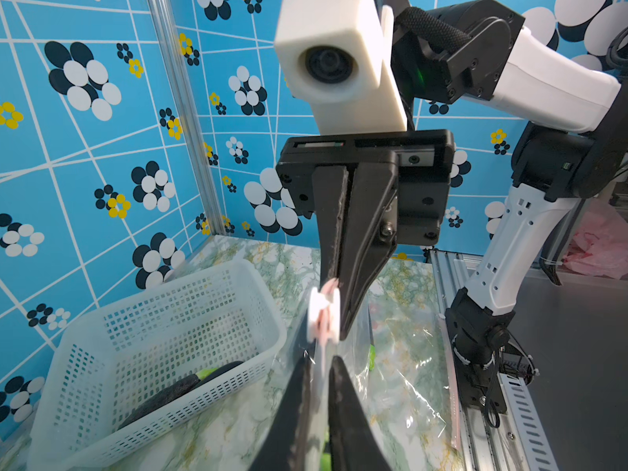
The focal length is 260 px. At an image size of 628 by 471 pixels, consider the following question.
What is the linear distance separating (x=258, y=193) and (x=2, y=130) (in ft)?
1.841

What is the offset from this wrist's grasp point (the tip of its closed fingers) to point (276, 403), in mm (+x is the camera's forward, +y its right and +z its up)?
(390, -67, -235)

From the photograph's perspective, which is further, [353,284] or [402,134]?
[402,134]

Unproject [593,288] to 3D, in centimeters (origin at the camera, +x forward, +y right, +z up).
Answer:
(67.7, 71.2, -12.6)

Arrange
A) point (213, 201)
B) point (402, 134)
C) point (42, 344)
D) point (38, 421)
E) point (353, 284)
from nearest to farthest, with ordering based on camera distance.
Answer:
point (353, 284), point (402, 134), point (38, 421), point (42, 344), point (213, 201)

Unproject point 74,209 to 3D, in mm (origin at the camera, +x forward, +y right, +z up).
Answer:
(531, -484, 50)

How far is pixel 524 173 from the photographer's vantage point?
1.165 feet

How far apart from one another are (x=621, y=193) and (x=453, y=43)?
822 mm

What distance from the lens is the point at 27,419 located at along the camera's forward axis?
47.5cm

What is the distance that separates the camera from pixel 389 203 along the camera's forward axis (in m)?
0.140

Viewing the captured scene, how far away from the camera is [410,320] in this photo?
62.0cm

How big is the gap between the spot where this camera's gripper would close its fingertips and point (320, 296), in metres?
0.027

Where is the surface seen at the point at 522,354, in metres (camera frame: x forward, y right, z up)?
(0.530, 0.410, -0.219)

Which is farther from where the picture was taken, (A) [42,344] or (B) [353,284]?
(A) [42,344]

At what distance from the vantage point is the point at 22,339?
48.0cm

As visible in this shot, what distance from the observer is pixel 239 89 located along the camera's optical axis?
2.375ft

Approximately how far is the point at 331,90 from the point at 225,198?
2.887ft

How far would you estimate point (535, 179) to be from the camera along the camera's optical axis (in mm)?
347

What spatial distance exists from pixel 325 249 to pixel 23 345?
2.149 ft

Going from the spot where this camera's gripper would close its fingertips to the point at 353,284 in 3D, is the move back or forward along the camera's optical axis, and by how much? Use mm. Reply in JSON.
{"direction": "forward", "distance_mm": 30}

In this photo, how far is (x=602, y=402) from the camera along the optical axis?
0.470 metres

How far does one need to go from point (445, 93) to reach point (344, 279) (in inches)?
6.37

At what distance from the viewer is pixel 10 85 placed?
416 millimetres

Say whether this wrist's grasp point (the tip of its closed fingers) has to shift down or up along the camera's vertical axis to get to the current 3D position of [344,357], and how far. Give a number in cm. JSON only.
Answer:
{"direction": "down", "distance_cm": 18.2}

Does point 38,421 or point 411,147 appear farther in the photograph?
point 38,421

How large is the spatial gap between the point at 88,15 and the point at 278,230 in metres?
0.667

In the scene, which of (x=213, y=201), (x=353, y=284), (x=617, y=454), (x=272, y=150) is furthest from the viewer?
(x=213, y=201)
